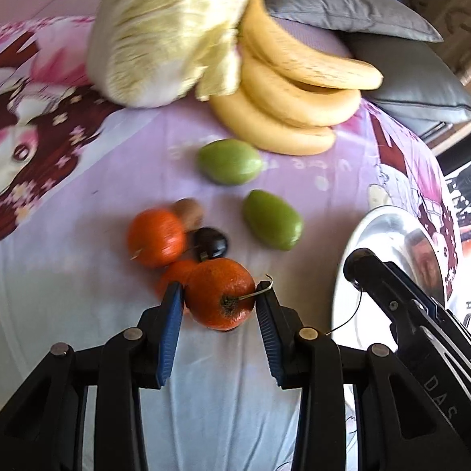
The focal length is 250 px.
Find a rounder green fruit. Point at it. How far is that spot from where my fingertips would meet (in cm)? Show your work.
Where the fingertips would meet: pixel (216, 289), depth ≈ 13.1 cm
Rounder green fruit: pixel (270, 218), depth ≈ 18.5 cm
Forward = object depth − fingertip depth = 18.5 − 13.1 = 5.4 cm
Right of the fingertips ≈ 4.1 cm
Down from the fingertips ≈ -4.0 cm
Distance = √(forward² + right² + down²) = √(5.4² + 4.1² + (-4.0)²) = 7.9 cm
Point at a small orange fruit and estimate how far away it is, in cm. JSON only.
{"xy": [157, 241], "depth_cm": 14.9}
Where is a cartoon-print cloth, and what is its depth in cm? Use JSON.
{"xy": [25, 176], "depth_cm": 16.3}
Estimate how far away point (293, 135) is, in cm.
22.7
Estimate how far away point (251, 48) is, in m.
0.169
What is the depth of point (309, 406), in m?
0.048
